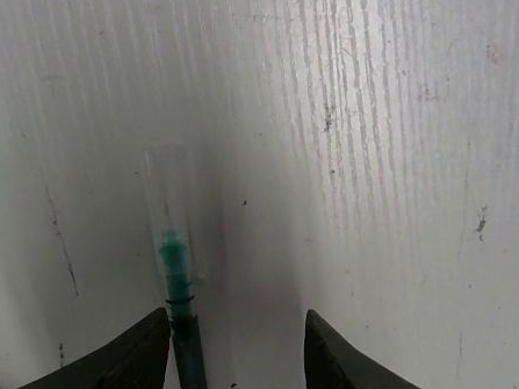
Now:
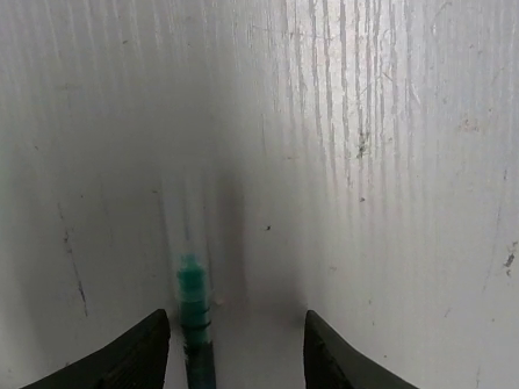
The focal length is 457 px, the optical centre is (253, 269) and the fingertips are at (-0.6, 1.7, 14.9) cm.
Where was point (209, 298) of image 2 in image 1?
[191, 273]
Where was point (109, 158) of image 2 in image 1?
[92, 143]
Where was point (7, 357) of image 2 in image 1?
[5, 341]
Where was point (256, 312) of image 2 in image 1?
[238, 288]
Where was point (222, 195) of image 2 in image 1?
[199, 173]
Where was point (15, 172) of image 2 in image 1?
[6, 160]
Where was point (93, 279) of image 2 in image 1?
[82, 259]
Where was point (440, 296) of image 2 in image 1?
[416, 264]
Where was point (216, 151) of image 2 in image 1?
[191, 131]
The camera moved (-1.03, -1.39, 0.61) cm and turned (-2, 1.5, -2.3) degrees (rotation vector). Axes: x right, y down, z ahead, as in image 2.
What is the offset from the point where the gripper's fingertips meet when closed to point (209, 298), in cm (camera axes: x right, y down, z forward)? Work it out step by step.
In image 1: (191, 273)
Lens distortion: small
Corrected for the turn = (191, 273) rotated by (2, -1.5, 2.3) degrees = (179, 254)
Shift in y = 254 − 298 = -44 px
Pixels from centre = 254 − 269 = -15 px
Depth = (focal length × move down − pixels from centre × move ahead) ÷ shift = (457 × (-1.39) − (-15) × 0.61) ÷ (-44) = (-635.23 − (-9.15)) ÷ (-44) = -626.08 ÷ (-44) = 14.2 cm
Right of the camera = (x − centre x) × depth ÷ focal length = (209 − 253) × 14.2 ÷ 457 = -1.4 cm
Down from the camera = (y − centre y) × depth ÷ focal length = (298 − 269) × 14.2 ÷ 457 = 0.9 cm
From the fingertips = (right, down, depth) − fingertips = (-1.4, 0.9, 14.2) − (-0.6, 1.7, 14.9) = (-0.8, -0.8, -0.7) cm
Would the fingertips close on that exact spot? maybe
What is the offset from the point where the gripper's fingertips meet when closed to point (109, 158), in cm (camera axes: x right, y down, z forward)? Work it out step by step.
In image 1: (92, 143)
Lens distortion: small
Corrected for the turn = (92, 143) rotated by (2, -1.5, 2.3) degrees = (82, 118)
Shift in y = 118 − 158 = -40 px
Pixels from centre = 118 − 269 = -151 px
Depth = (focal length × move down − pixels from centre × move ahead) ÷ shift = (457 × (-1.39) − (-151) × 0.61) ÷ (-40) = (-635.23 − (-92.11)) ÷ (-40) = -543.12 ÷ (-40) = 13.6 cm
Right of the camera = (x − centre x) × depth ÷ focal length = (109 − 253) × 13.6 ÷ 457 = -4.3 cm
Down from the camera = (y − centre y) × depth ÷ focal length = (158 − 269) × 13.6 ÷ 457 = -3.3 cm
From the fingertips = (right, down, depth) − fingertips = (-4.3, -3.3, 13.6) − (-0.6, 1.7, 14.9) = (-3.7, -5.0, -1.3) cm
Would the fingertips close on that exact spot? no
